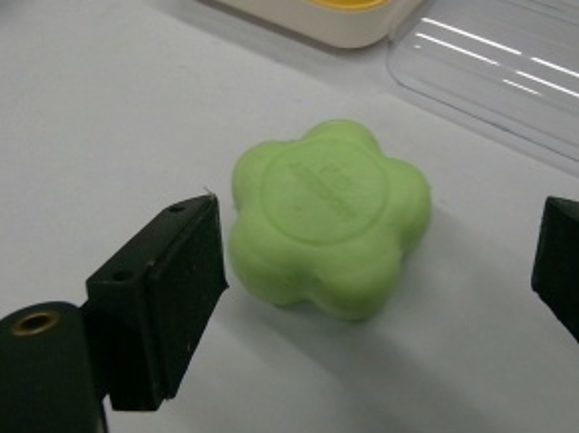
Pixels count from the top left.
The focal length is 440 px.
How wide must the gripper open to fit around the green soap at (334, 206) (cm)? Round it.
Just about 6cm.
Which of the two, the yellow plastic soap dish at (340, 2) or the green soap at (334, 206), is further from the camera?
The yellow plastic soap dish is farther.
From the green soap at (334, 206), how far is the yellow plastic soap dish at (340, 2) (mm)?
I'd say 106mm.
